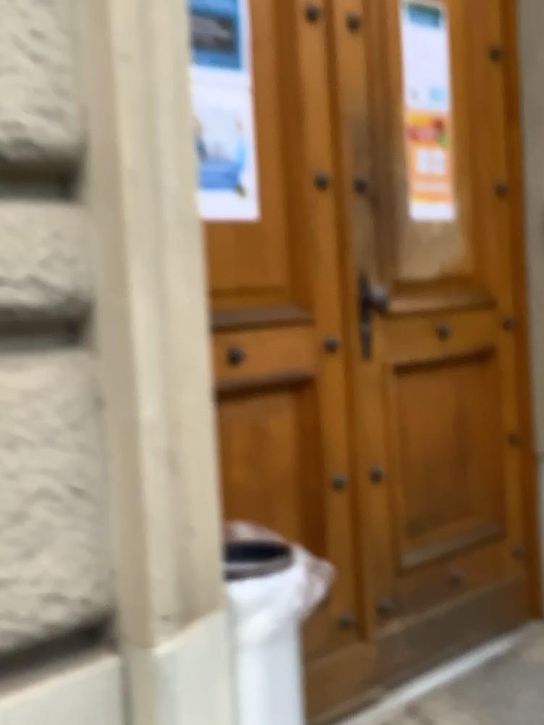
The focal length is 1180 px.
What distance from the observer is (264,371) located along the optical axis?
278 centimetres

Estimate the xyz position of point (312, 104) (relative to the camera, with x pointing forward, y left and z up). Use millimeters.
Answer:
(2903, -101, 639)

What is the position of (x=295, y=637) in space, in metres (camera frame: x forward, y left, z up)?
(2.82, -0.06, -0.66)

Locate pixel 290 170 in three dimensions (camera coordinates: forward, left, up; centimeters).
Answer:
(285, -5, 47)

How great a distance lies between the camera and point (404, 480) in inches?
126

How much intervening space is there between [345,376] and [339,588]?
545 mm

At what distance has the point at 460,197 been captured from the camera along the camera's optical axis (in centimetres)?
344

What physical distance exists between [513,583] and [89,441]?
204cm

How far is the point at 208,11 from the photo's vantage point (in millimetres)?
2660

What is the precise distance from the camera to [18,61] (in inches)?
71.2

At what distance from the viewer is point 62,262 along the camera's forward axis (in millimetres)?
1873

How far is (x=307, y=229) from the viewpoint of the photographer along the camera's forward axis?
2889 millimetres

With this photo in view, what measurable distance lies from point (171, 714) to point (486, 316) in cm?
188

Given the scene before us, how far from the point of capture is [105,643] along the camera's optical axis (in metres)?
1.95

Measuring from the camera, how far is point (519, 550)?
3.60 metres
